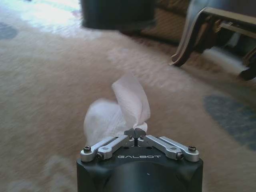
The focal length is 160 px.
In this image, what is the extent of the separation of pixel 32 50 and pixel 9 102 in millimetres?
290

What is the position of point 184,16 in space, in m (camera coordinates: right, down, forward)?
(0.471, -0.657, 1.257)

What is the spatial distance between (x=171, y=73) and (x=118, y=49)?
1.015 ft

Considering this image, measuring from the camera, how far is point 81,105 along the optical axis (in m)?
0.39

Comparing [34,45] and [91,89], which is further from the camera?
[34,45]

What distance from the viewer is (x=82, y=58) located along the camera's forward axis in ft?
2.02

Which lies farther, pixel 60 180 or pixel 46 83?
pixel 46 83

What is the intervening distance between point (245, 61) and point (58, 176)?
2054 millimetres

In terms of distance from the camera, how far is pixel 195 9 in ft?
2.55

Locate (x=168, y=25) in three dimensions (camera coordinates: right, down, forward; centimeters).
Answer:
(34.4, -59.0, 127.0)

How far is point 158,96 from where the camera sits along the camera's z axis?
21.50 inches

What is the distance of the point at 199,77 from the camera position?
86.8 centimetres

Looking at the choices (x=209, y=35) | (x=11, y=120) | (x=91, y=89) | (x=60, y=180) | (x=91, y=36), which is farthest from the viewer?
(x=209, y=35)

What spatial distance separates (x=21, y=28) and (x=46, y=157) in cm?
67.7

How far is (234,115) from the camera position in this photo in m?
0.60

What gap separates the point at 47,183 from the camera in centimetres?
22.3

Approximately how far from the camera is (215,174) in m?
0.33

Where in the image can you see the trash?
(120, 110)
